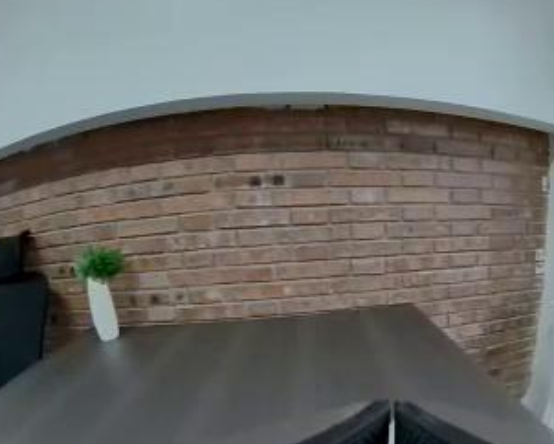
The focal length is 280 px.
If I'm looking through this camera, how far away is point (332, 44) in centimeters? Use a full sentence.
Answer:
The range from the camera to point (332, 44) is 75.7 centimetres.
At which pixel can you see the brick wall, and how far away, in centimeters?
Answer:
(281, 228), 91.9 centimetres
